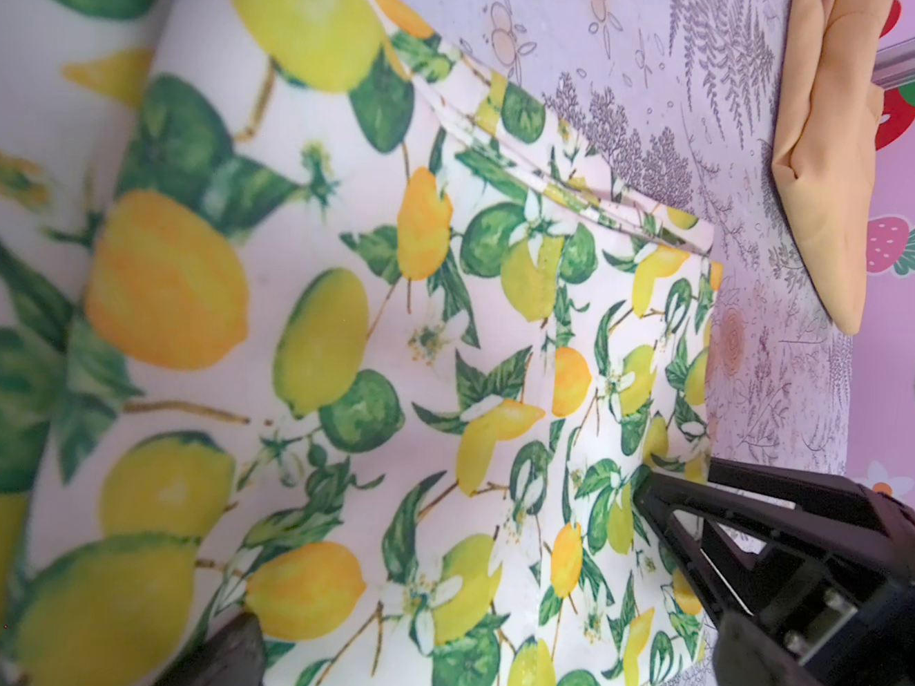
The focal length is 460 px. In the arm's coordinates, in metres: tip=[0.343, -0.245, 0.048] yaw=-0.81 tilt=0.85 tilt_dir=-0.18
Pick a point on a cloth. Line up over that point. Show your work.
Cloth: at (421, 369)
Going straight down, the gripper lands at: (419, 598)
Offset right in the image ~ 0.000 m
Offset up in the image ~ 0.051 m
Image right, in the arm's axes = (cos(yaw), sin(yaw)) = (cos(-0.81), sin(-0.81)) = (0.689, -0.724)
Image up, in the arm's axes = (-sin(yaw), cos(yaw)) = (0.724, 0.689)
Move = offset right * image right + offset up * image up = 0.000 * (0.689, -0.724) + 0.051 * (0.724, 0.689) = (0.037, 0.035) m
Target = tip + move = (0.343, -0.245) + (0.037, 0.035) = (0.380, -0.210) m
Length of the move = sqrt(0.037**2 + 0.035**2) = 0.051 m
Lined up before moving (within 0.02 m)? 0.051 >= 0.02, so no
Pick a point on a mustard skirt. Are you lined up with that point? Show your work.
Mustard skirt: at (830, 153)
Going straight down, the gripper lands at: (419, 598)
Offset right in the image ~ 0.302 m
Offset up in the image ~ 0.181 m
Image right, in the arm's axes = (cos(yaw), sin(yaw)) = (cos(-0.81), sin(-0.81)) = (0.689, -0.724)
Image up, in the arm's axes = (-sin(yaw), cos(yaw)) = (0.724, 0.689)
Move = offset right * image right + offset up * image up = 0.302 * (0.689, -0.724) + 0.181 * (0.724, 0.689) = (0.339, -0.094) m
Target = tip + move = (0.343, -0.245) + (0.339, -0.094) = (0.682, -0.339) m
Length of the move = sqrt(0.339**2 + (-0.094)**2) = 0.352 m
Lined up (within 0.02 m)? 0.352 >= 0.02, so no
